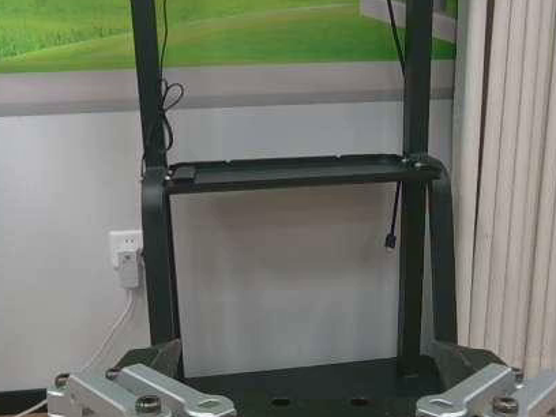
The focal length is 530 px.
Which one is farther, camera-wise: the wall socket located at (126, 255) or the stand located at (289, 169)? Tell me briefly.

The wall socket is more distant.

Camera distance of the spot at pixel (342, 285)? Tell me briefly.

124 cm from the camera.

What distance is the spot at pixel (52, 21) from the camera at? Tell me briefly.

It's roughly 105 cm from the lens.

Tell me the distance between the camera and the spot at pixel (380, 210). Tell me briefly.

I'd estimate 121 cm.

